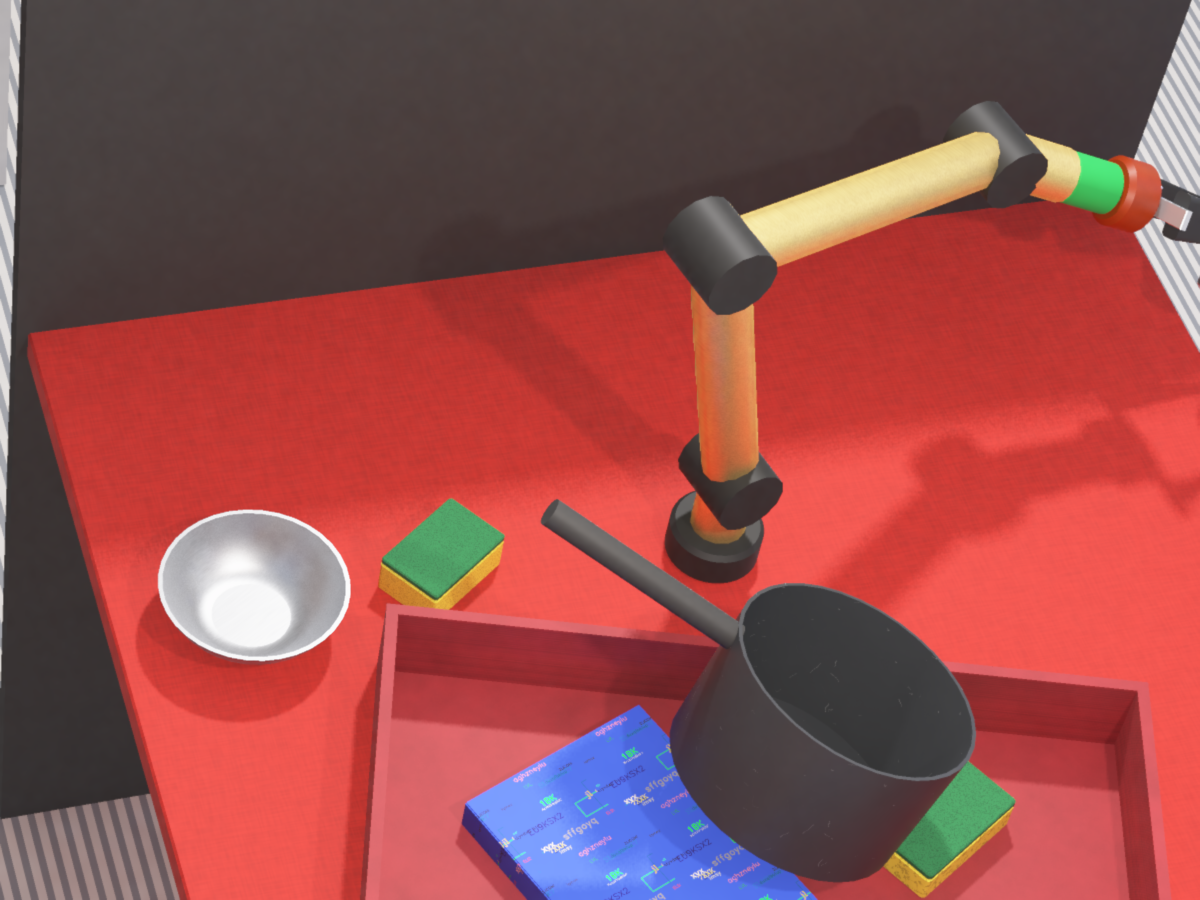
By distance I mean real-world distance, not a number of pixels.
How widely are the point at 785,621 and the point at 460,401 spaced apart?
414 mm

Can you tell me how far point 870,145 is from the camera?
10.120ft

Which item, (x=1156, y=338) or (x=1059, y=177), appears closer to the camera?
(x=1059, y=177)

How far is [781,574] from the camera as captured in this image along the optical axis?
288.5 centimetres

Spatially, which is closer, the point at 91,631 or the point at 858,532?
the point at 858,532

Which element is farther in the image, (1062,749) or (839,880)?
(1062,749)

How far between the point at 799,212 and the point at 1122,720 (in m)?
0.50

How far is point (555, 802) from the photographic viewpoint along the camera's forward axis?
2.67 m

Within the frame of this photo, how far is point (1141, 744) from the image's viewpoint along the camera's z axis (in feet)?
8.97

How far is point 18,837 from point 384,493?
77.2cm

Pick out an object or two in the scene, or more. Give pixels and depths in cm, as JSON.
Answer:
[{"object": "sponge", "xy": [441, 558], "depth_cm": 279.6}, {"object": "pot", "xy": [827, 692], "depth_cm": 272.5}]

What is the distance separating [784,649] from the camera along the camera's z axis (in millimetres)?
2702

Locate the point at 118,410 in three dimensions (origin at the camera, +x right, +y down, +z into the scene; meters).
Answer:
(-0.395, -0.032, 2.896)

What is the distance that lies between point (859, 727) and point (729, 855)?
15.3 centimetres

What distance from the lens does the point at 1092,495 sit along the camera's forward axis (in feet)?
9.81

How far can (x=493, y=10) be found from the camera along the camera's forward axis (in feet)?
9.23

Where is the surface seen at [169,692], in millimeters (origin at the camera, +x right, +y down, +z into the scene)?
(-331, 187, 2718)

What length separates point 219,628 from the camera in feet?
9.05
